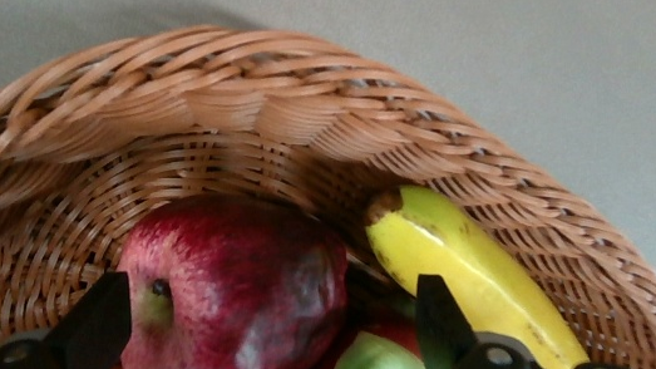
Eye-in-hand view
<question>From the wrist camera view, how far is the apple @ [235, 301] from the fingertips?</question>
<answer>~29 millimeters.</answer>
